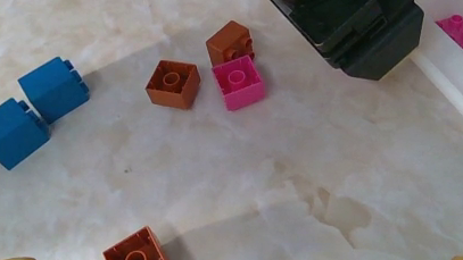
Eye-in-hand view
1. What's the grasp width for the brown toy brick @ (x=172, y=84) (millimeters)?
38 mm
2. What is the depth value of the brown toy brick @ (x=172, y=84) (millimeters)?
347 mm
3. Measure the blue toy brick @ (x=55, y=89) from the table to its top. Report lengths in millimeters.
32 mm
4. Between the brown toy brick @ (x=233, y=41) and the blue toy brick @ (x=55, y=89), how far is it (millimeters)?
145 mm
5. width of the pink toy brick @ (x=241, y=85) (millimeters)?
31 mm
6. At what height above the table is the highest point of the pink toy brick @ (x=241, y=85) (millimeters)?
23 mm
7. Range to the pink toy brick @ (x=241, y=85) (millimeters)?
341 mm
